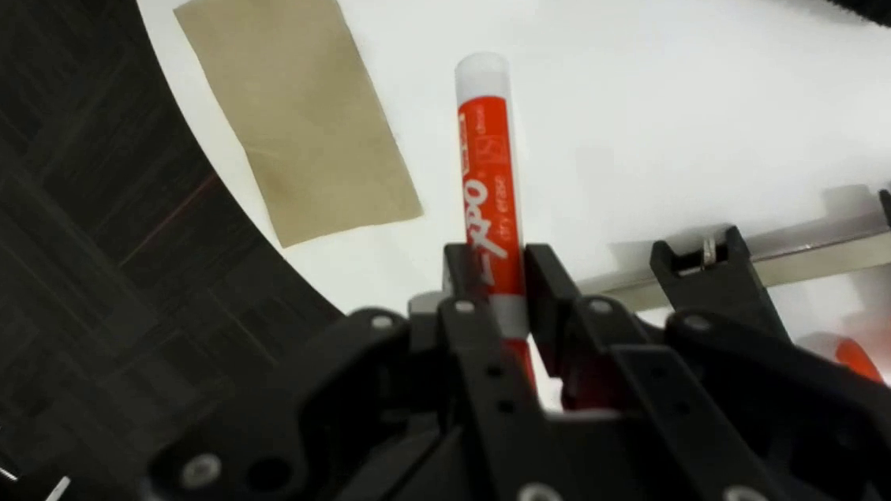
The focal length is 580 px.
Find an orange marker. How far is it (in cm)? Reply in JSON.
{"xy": [490, 177], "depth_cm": 16.8}
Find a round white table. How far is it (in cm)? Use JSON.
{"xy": [585, 114], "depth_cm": 28.3}
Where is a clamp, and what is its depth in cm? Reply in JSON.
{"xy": [717, 279], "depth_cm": 27.6}
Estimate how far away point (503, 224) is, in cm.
16.4
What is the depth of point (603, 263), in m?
0.318
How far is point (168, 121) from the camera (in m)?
1.319
